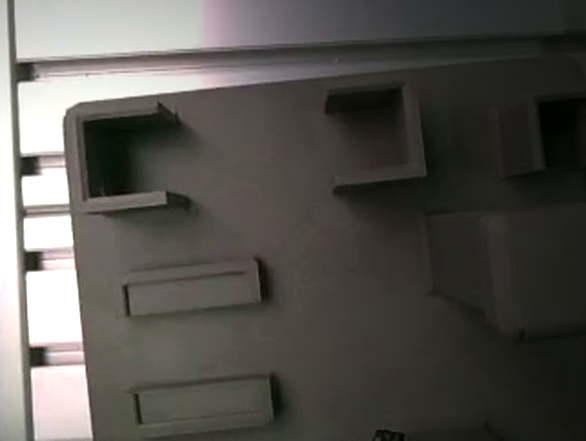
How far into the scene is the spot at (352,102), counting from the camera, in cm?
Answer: Looks like 27.8 centimeters.
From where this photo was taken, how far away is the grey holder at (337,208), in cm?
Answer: Close to 29.5 centimeters.
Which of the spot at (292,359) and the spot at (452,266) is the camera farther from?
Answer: Looks like the spot at (292,359).
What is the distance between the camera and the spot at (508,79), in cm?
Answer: Roughly 29.6 centimeters.
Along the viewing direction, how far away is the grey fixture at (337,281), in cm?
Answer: Approximately 29.5 centimeters.
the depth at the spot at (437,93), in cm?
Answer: 29.6 centimeters.
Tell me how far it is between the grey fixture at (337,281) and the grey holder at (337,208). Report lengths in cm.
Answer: They're about 3.0 centimeters apart.
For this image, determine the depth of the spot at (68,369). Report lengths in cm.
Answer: Maybe 30.3 centimeters.
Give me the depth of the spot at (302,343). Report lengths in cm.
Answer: The camera is 29.5 centimeters from the spot at (302,343).
